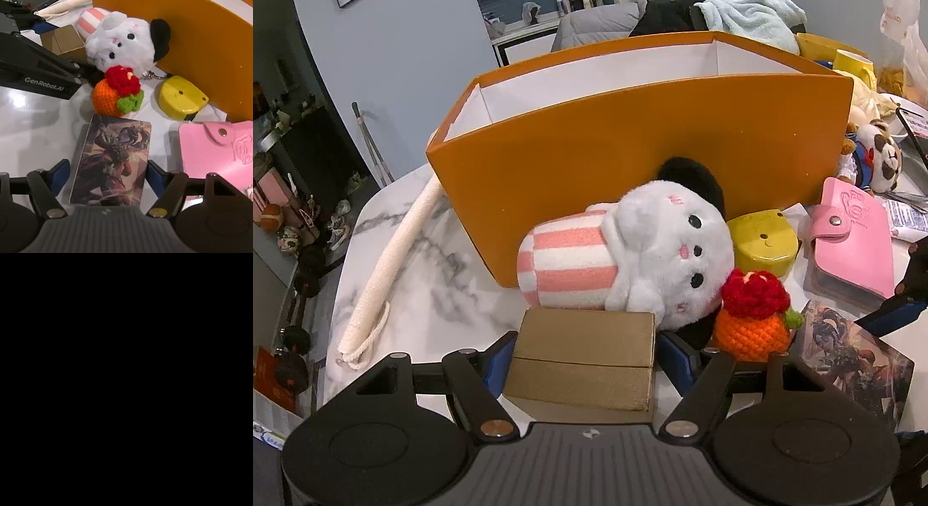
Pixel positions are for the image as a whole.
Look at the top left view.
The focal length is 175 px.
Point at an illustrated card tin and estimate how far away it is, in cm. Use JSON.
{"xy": [112, 160], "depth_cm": 12.8}
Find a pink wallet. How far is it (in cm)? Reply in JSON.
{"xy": [224, 148], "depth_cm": 14.3}
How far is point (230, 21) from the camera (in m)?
0.106
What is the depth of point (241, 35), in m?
0.107
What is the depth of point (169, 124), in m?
0.183
